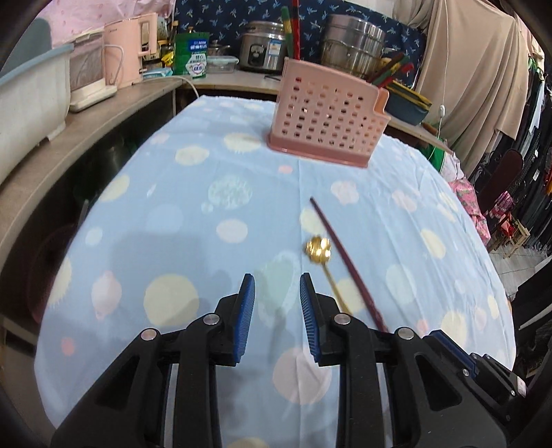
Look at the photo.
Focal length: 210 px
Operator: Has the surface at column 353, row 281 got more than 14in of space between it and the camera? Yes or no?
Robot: no
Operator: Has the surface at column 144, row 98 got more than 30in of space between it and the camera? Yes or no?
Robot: no
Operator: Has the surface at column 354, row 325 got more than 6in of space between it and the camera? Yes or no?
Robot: no
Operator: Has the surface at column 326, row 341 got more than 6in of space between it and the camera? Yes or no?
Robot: no
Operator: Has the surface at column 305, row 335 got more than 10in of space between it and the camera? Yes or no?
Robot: no
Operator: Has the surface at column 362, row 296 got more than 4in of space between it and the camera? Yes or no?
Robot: yes
